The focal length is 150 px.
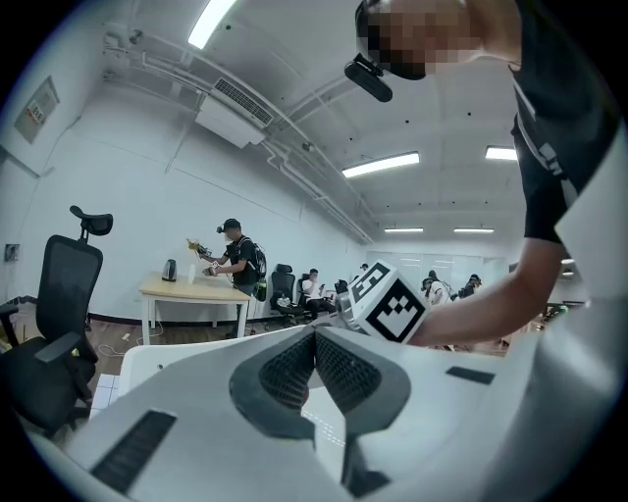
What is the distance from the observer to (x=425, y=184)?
312.5 centimetres

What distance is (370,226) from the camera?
18.715 ft

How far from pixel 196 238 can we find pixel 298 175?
196.7 cm

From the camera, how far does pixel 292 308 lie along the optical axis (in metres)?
2.53

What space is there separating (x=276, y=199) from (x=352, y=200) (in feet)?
8.96

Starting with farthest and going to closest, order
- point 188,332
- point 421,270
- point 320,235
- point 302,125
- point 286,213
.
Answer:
point 421,270 > point 320,235 > point 286,213 > point 302,125 > point 188,332

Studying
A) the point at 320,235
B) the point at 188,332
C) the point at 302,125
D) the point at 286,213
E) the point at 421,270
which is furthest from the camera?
the point at 421,270

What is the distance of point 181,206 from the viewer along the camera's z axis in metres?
1.60

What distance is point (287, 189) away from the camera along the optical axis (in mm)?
3088

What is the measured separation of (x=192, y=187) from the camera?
1691 millimetres

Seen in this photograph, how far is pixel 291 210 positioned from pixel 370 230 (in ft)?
12.89

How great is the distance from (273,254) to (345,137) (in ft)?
8.82

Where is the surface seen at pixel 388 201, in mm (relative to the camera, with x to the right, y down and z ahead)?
(2412, -1605, 4345)

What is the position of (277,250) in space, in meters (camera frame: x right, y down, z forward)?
(-0.733, -0.012, 2.959)

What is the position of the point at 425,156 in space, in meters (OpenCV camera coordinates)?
(2.308, -1.957, 2.304)

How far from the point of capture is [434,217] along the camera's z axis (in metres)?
4.35

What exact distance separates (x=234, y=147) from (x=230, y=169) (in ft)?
1.40

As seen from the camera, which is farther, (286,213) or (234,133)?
(286,213)

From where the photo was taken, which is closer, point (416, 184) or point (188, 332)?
point (188, 332)

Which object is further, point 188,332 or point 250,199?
point 250,199

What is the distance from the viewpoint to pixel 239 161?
219.5 centimetres

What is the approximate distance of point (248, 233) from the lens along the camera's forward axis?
2.47m

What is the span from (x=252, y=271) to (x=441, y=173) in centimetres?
436.4
